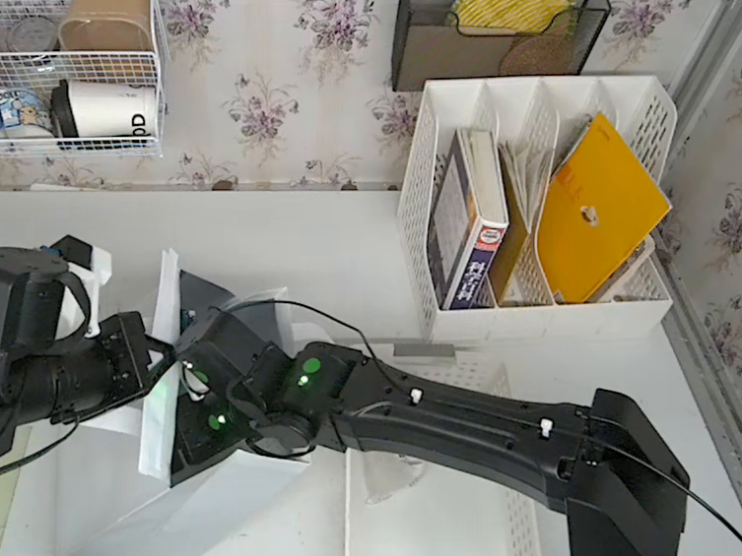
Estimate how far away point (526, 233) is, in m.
0.859
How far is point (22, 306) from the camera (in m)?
0.474
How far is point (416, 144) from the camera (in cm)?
105.5
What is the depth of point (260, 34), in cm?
106.3
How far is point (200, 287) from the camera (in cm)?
75.3
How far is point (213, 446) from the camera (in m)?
0.713
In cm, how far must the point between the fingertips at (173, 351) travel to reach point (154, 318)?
3.6
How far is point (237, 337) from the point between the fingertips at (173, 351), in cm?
7.7
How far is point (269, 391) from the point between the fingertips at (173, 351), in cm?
10.2
